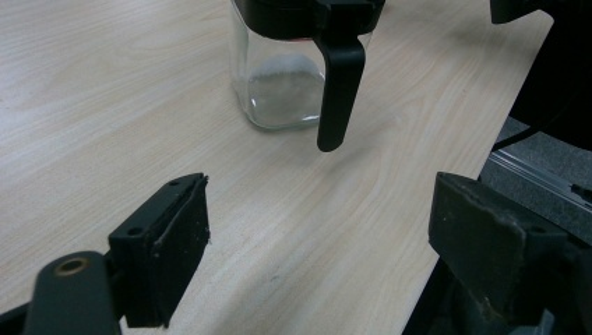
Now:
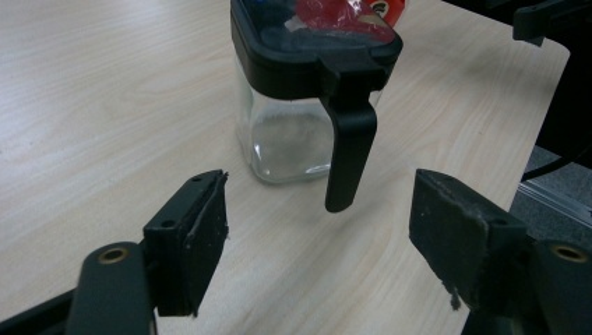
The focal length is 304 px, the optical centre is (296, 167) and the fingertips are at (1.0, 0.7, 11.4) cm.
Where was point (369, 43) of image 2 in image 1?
out of view
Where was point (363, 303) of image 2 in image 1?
[352, 231]
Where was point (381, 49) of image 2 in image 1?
out of view
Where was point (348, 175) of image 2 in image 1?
[339, 110]
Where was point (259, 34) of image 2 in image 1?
out of view
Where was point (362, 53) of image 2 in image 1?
out of view
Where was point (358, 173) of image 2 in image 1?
[347, 111]
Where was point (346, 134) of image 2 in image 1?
[336, 68]
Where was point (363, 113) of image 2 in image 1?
[353, 49]
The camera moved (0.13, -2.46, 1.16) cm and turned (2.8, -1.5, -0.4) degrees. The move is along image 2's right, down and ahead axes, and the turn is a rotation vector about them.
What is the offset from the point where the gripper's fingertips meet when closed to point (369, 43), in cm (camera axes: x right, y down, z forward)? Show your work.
Match in image 1: out of view, so can't triangulate
Depth ≈ 13.4 cm
Right of the camera = (x - centre x) × depth / focal length = (369 - 296) × 13.4 / 304 = 3.2 cm
Down from the camera = (y - centre y) × depth / focal length = (43 - 167) × 13.4 / 304 = -5.5 cm
From the fingertips = (right, down, depth) - fingertips = (3.2, -5.5, 13.4) - (1.0, 0.7, 11.4) = (2.2, -6.2, 2.0) cm
Would closing now pinch that exact spot? no
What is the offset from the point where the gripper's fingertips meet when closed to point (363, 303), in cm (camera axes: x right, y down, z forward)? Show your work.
Match in image 1: (352, 231)
Lens distortion: small
Corrected for the turn = (352, 231) rotated by (-2.8, 1.5, 0.4) degrees = (360, 247)
Parallax in y = 247 - 303 = -56 px
Pixels from centre = 247 - 167 = 80 px
Depth = (focal length × move down - pixels from centre × move ahead) / parallax = (304 × (-2.46) - 80 × 1.16) / (-56) = (-747.84 - 92.8) / (-56) = -840.64 / (-56) = 15.0 cm
Right of the camera = (x - centre x) × depth / focal length = (363 - 296) × 15.0 / 304 = 3.3 cm
Down from the camera = (y - centre y) × depth / focal length = (303 - 167) × 15.0 / 304 = 6.7 cm
From the fingertips = (right, down, depth) - fingertips = (3.3, 6.7, 15.0) - (1.0, 0.7, 11.4) = (2.3, 6.0, 3.6) cm
Would closing now pinch that exact spot? no
